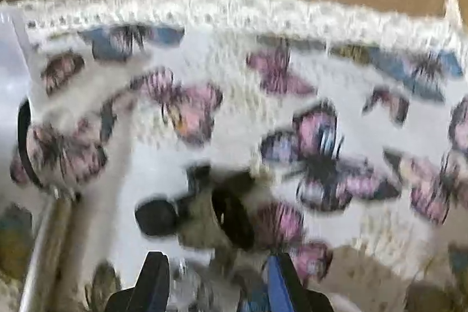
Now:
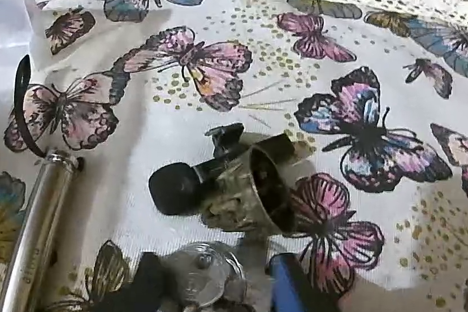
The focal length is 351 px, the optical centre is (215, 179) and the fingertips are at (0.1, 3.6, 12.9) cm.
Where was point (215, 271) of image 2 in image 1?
[189, 283]
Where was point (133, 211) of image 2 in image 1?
[123, 236]
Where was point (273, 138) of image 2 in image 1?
[237, 174]
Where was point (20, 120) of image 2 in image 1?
[23, 157]
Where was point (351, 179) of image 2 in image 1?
[305, 204]
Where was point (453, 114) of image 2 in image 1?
[406, 137]
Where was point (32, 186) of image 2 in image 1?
[38, 216]
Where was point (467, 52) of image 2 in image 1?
[426, 76]
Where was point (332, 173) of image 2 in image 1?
[288, 201]
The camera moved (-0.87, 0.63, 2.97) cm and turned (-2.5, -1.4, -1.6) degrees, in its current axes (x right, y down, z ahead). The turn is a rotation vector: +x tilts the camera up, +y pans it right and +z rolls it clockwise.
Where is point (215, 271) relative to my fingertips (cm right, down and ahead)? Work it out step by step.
In image 1: (189, 283)
Lens distortion: small
With the camera's turn undone = (189, 283) rotated by (2.5, 1.4, 1.6) degrees = (195, 266)
Parallax in x = 195 - 215 = -20 px
Pixels from centre = 195 - 215 = -20 px
Depth = (focal length * move right - pixels from centre * move ahead) / parallax = (351 * (-0.87) - (-20) * 2.97) / (-20) = (-305.37 - (-59.4)) / (-20) = -245.97 / (-20) = 12.3 cm
Right of the camera = (x - centre x) * depth / focal length = (215 - 215) * 12.3 / 351 = 0.0 cm
Down from the camera = (y - centre y) * depth / focal length = (271 - 179) * 12.3 / 351 = 3.2 cm
From the fingertips = (right, down, depth) - fingertips = (0.0, 3.2, 12.3) - (0.1, 3.6, 12.9) = (-0.1, -0.4, -0.6) cm
Would the fingertips close on that exact spot? yes
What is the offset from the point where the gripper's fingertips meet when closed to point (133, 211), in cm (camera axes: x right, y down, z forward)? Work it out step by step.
In image 1: (123, 236)
Lens distortion: small
With the camera's turn undone = (123, 236) rotated by (2.5, 1.4, 1.6) degrees = (131, 218)
Parallax in y = 218 - 211 = 7 px, too small to triangulate
Depth by eye ≈ 13.6 cm
Right of the camera = (x - centre x) * depth / focal length = (133 - 215) * 13.6 / 351 = -3.2 cm
Down from the camera = (y - centre y) * depth / focal length = (211 - 179) * 13.6 / 351 = 1.2 cm
From the fingertips = (right, down, depth) - fingertips = (-3.2, 1.2, 13.6) - (0.1, 3.6, 12.9) = (-3.3, -2.4, 0.7) cm
Would the fingertips close on that exact spot? no
